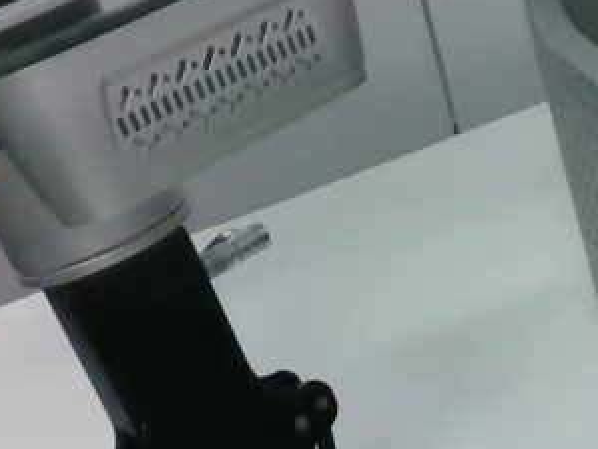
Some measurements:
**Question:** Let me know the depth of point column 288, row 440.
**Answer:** Around 38 centimetres.

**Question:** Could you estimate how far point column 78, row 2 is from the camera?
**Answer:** Around 34 centimetres.

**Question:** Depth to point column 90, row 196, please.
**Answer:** Around 33 centimetres.

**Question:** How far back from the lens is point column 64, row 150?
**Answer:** Around 32 centimetres.

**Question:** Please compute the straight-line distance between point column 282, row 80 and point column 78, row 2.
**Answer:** Around 6 centimetres.

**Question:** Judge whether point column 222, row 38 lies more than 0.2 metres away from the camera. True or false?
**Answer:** True.

